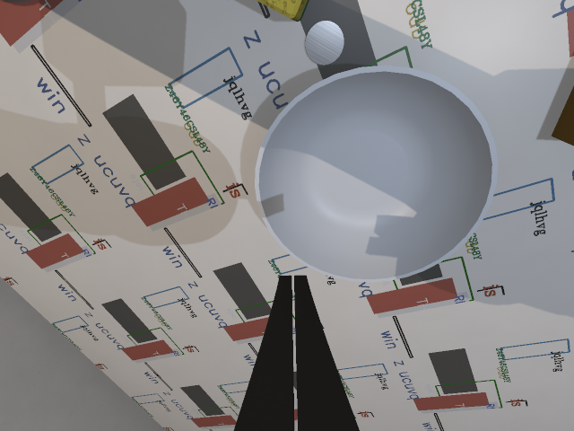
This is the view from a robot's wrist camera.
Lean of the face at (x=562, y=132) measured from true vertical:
0 deg
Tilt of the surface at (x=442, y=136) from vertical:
45 deg
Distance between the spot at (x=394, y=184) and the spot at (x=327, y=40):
112mm
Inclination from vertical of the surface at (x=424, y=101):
38 deg
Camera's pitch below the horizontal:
59 deg
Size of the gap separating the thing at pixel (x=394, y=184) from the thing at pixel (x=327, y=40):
26mm
